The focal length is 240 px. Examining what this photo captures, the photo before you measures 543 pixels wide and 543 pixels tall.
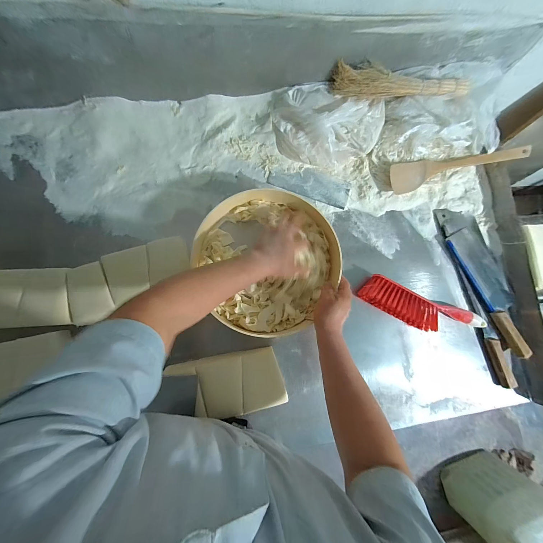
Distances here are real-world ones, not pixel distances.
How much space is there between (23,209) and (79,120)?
0.744ft

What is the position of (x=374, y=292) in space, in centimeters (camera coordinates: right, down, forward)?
(22.2, 4.4, 50.6)

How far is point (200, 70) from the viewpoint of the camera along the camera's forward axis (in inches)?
18.62

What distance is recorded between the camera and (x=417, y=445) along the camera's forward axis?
3.980 feet

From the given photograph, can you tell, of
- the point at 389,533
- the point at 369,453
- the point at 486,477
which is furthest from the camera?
the point at 486,477

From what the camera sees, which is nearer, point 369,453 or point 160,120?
point 369,453

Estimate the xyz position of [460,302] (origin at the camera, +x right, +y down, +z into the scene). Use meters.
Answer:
(0.459, 0.075, 0.571)

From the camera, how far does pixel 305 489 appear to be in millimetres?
242

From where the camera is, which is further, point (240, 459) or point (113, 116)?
point (113, 116)

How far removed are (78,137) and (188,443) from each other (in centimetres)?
63.3

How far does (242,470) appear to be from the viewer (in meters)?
0.229

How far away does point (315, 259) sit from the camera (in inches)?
19.86

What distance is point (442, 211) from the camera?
0.598m

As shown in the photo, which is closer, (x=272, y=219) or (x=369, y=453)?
(x=369, y=453)

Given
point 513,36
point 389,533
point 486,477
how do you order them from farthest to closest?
point 486,477
point 513,36
point 389,533

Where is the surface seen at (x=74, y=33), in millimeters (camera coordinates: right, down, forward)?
(-331, -399, 394)

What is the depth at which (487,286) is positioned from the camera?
573 millimetres

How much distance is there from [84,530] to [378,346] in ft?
1.764

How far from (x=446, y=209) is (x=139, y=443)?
0.747 metres

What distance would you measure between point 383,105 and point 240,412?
72.7 cm

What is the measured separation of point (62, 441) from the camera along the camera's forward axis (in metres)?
0.146

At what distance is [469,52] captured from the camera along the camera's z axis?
0.502 metres

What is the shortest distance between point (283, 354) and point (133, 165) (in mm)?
531
